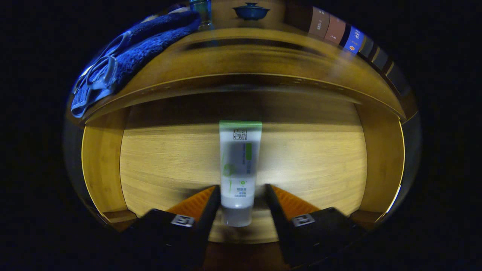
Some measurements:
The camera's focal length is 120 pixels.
Could you tell me whether the white tube located at (x=239, y=165) would fit into a gap 0.7 inches wide? (Y/N)

N

How far does the camera sit from the white tube located at (x=239, y=165)?

The depth is 4.9 inches.

